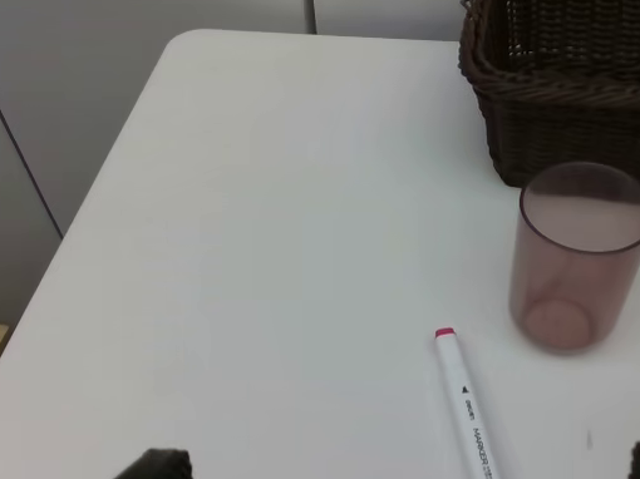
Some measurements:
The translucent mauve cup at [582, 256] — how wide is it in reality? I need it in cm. 5.9 cm
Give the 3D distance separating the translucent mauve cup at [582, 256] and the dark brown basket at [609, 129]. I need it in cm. 12.2 cm
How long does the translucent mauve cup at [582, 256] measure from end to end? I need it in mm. 100 mm
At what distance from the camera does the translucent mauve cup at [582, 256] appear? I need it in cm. 34.1 cm
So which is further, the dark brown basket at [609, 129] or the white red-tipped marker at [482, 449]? The dark brown basket
